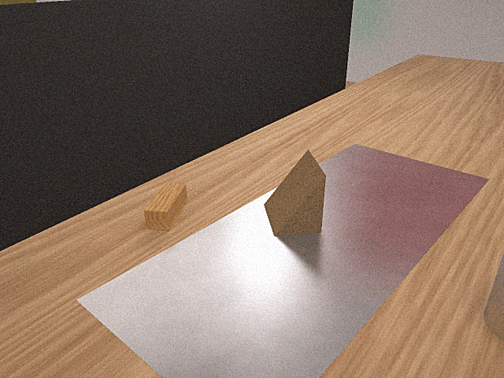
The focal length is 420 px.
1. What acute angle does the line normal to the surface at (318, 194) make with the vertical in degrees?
around 90 deg
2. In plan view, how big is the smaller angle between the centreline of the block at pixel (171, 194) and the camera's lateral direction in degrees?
around 81 deg
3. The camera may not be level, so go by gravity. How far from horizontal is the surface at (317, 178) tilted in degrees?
around 53 deg
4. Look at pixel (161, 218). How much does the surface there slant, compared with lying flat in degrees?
around 90 deg
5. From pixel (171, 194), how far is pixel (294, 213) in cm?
around 16.1 cm
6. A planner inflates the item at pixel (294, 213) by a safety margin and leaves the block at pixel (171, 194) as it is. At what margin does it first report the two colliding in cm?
around 10.4 cm
